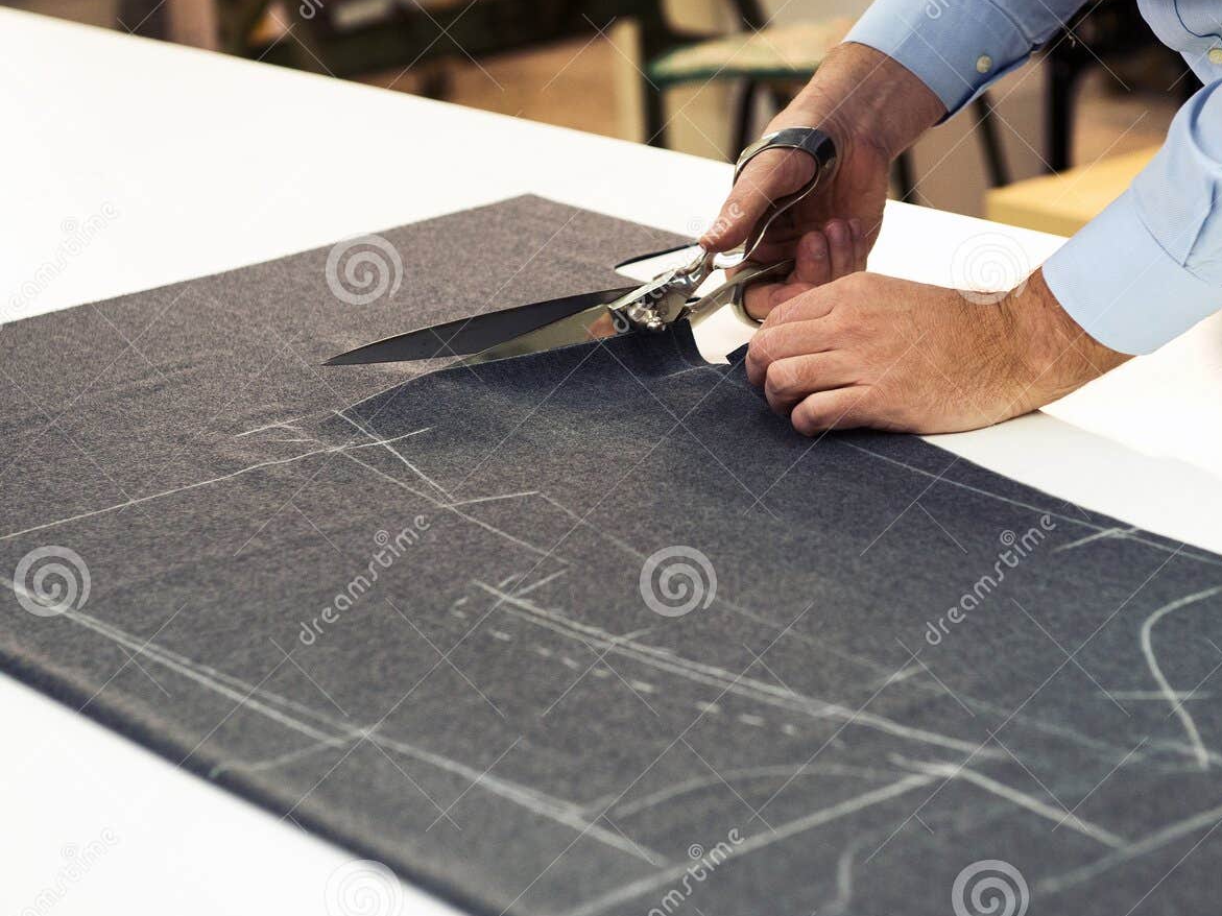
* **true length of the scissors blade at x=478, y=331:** 0.15 metres
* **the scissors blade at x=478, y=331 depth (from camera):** 1.21 metres
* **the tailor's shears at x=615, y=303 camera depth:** 1.22 metres
